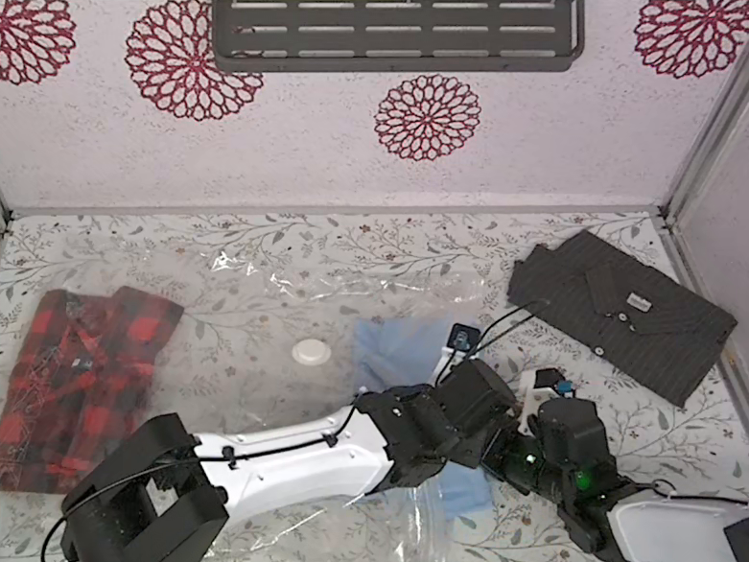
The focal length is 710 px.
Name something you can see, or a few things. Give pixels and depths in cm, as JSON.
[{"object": "dark grey striped folded shirt", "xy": [607, 299], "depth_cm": 109.5}]
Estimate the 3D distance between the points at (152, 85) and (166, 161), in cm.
14.5
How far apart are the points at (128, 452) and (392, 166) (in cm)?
83.0
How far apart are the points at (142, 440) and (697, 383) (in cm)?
83.6
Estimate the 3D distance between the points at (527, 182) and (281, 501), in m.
0.884
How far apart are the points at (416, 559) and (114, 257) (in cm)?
66.9
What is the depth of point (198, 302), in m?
1.115
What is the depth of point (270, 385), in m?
1.029
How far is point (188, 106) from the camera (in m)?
1.120
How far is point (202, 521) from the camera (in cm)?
46.4
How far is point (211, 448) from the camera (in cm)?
51.3
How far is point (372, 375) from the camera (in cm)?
99.0
